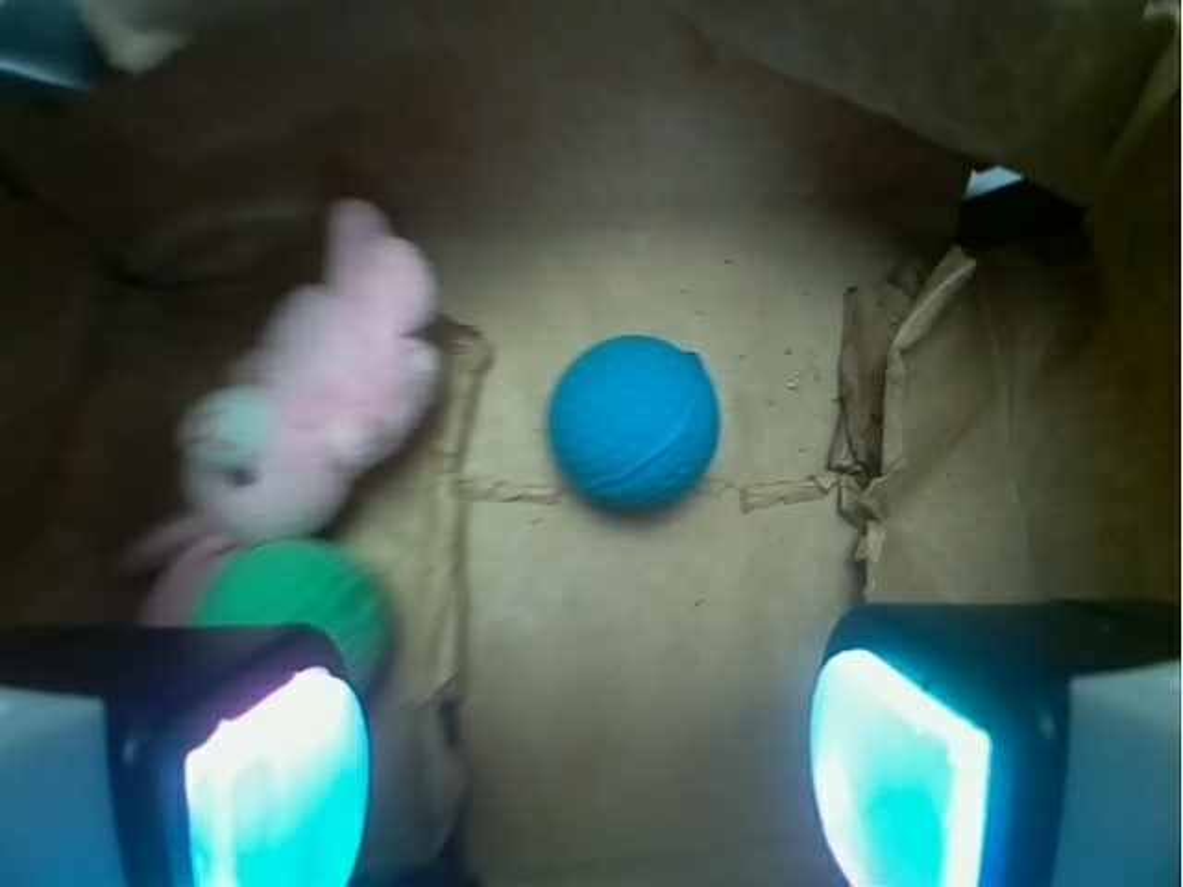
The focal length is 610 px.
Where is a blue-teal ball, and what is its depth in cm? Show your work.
Location: (634, 420)
Edge pixels: (634, 337), (634, 512)
Size in pixels = 512 - 337 = 175 px
Actual size ~ 4.0 cm
Distance from the camera = focal length * actual size / size in pixels = 610 * 4.0 / 175 = 13.9 cm
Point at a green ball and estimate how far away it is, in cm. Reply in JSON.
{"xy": [296, 597], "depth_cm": 12.3}
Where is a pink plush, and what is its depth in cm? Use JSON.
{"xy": [315, 407], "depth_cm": 13.2}
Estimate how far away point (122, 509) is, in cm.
15.3
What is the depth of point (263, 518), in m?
0.13
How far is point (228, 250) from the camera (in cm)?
16.2
